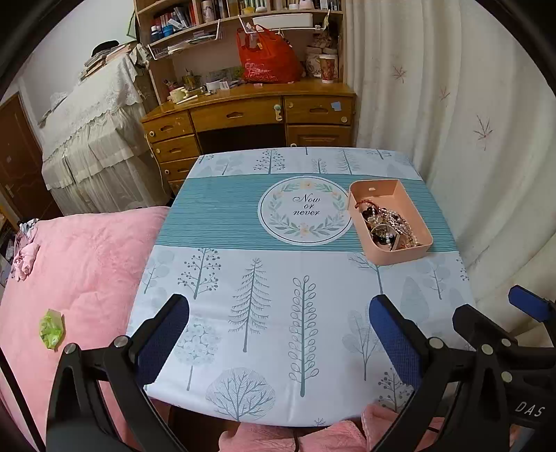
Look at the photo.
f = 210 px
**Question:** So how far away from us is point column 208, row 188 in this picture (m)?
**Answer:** Roughly 0.515 m

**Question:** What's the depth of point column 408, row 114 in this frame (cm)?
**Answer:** Roughly 49.7 cm

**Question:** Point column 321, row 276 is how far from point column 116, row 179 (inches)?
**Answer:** Roughly 59.2 in

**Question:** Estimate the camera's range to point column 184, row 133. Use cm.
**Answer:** Roughly 101.1 cm

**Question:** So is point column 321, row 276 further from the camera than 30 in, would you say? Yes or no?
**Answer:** No

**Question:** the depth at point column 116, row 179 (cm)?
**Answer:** Roughly 114.6 cm

